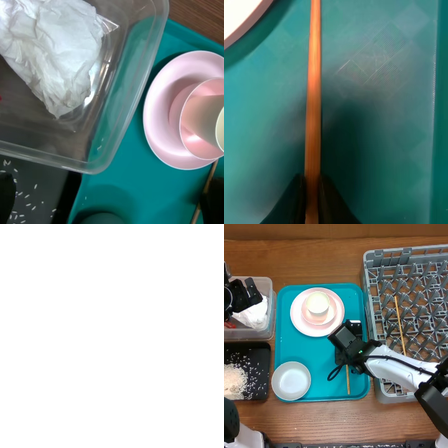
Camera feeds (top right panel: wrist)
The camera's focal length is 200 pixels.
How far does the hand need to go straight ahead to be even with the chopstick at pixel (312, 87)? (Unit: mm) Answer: About 24 mm along the axis.
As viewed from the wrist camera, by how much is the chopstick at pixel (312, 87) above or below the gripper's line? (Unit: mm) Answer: Estimate: 40 mm up.
